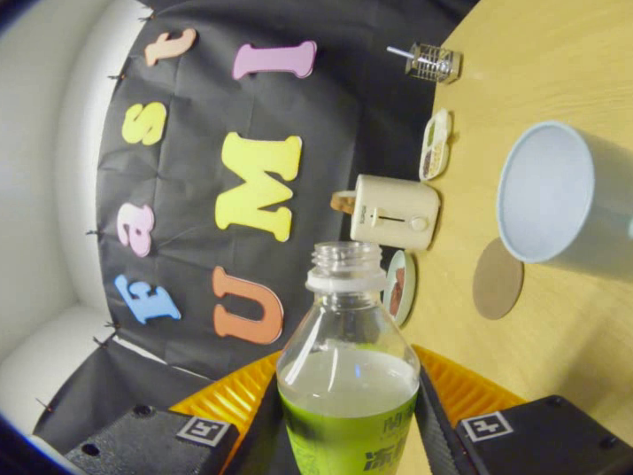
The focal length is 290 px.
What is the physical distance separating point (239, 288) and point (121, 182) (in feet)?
2.414

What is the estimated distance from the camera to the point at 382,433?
0.083m

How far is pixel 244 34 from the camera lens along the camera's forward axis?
71.3cm

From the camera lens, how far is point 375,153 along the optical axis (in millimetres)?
731

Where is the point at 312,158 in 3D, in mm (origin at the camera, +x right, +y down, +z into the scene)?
(-14, -255, 778)

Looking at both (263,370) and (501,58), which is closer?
(263,370)

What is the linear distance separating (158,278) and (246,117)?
0.787 m

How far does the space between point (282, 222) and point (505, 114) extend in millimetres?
680

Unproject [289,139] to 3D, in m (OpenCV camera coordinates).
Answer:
(-0.082, -0.322, 0.780)

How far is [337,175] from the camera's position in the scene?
77.3 cm

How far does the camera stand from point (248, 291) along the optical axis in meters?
0.937

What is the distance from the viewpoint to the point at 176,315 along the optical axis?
1.033m

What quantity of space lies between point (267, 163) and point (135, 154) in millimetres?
619

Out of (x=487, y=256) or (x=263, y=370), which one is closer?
(x=263, y=370)

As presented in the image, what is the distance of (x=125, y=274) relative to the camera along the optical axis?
1.092 metres

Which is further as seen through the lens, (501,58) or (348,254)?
(501,58)

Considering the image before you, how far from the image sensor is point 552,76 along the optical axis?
0.169 m
